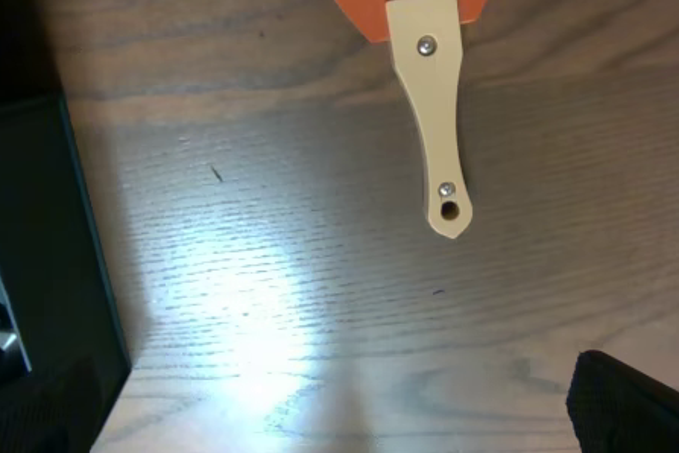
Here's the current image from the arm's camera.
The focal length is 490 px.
alignment offset from the gripper's centerline to the handle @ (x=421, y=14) (meters; positive means left and down) = [-0.041, -0.059]
forward reach from the gripper tips to the handle (meters) = 0.178
